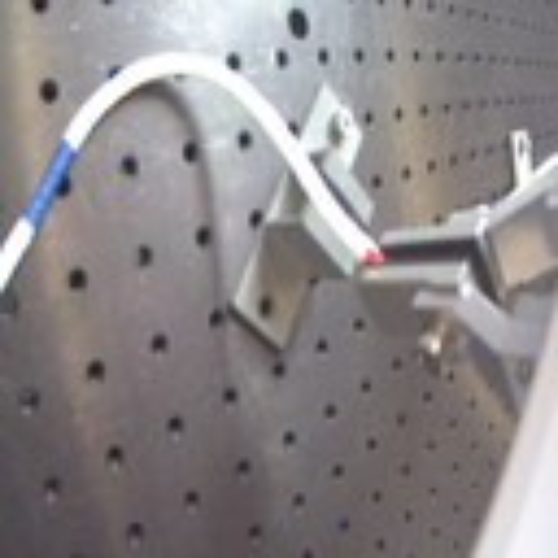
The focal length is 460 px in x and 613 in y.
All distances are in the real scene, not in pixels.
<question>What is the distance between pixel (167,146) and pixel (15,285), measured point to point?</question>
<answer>6.7 cm</answer>
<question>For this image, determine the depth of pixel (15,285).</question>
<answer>13.2 cm</answer>
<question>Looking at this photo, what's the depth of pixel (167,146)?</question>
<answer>16.3 cm</answer>
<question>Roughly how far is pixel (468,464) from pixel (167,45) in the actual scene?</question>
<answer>27.6 cm</answer>
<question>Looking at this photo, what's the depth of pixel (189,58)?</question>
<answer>15.2 cm</answer>
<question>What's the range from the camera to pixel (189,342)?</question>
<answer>17.2 cm</answer>
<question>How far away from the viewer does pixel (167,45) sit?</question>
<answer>16.1 cm</answer>
